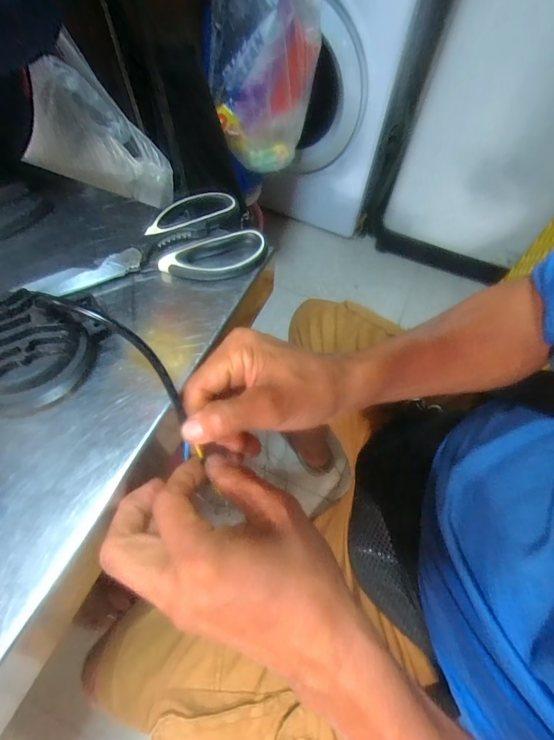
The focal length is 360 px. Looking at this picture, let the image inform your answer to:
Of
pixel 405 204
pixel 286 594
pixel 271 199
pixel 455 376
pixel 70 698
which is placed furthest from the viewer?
pixel 271 199

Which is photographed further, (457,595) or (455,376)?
(455,376)

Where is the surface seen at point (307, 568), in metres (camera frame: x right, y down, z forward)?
(0.015, 0.099, 0.181)

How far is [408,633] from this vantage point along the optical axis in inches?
12.28

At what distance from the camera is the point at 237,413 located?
0.213 m

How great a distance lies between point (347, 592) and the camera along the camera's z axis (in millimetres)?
185

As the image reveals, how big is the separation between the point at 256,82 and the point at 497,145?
664 millimetres

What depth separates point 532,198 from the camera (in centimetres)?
101.7

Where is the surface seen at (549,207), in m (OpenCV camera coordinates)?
(0.771, -0.460, 1.022)

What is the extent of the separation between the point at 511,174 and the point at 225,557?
47.81 inches

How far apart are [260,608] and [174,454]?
0.418 ft

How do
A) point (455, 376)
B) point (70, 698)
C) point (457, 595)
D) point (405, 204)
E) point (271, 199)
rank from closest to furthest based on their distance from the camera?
point (457, 595)
point (455, 376)
point (70, 698)
point (405, 204)
point (271, 199)

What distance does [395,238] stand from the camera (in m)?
1.251

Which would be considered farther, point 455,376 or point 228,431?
point 455,376

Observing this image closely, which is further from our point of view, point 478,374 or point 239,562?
point 478,374

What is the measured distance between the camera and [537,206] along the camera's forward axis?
3.374 feet

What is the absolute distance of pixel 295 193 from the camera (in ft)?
4.058

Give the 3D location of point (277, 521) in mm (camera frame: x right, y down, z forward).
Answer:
(0, 81, 193)

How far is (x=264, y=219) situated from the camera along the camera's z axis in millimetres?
1279

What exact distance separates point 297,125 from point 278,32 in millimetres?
179

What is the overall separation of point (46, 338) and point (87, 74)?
0.351 m

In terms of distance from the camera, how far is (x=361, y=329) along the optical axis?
1.748ft

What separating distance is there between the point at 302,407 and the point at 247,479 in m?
0.054
